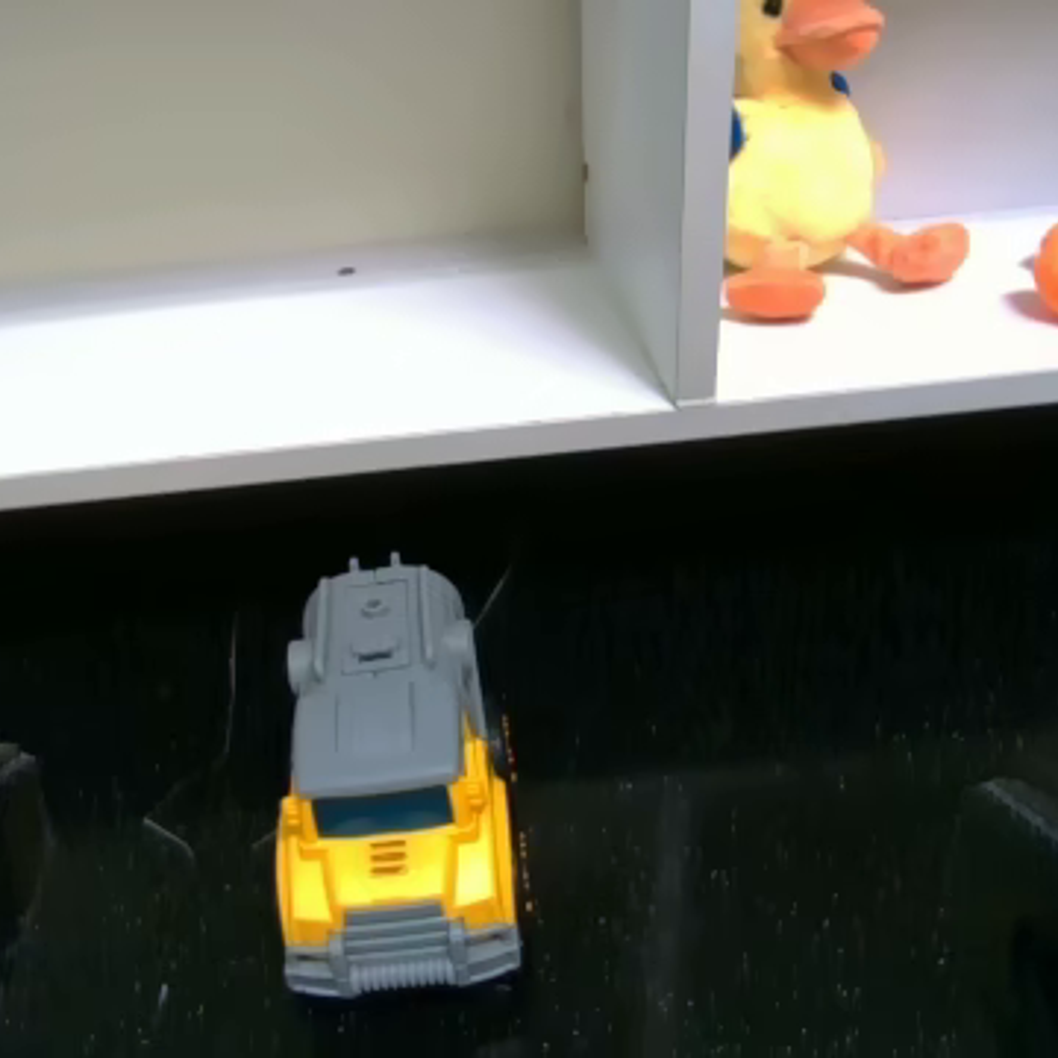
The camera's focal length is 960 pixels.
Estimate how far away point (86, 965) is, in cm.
25.6
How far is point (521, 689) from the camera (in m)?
0.331
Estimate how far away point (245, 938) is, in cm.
25.8
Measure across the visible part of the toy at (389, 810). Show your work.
Actual size: about 10.8 cm
Opposite edges: (369, 570), (404, 986)
Apparent size = sqrt((404 - 369)^2 + (986 - 570)^2) = 417 px
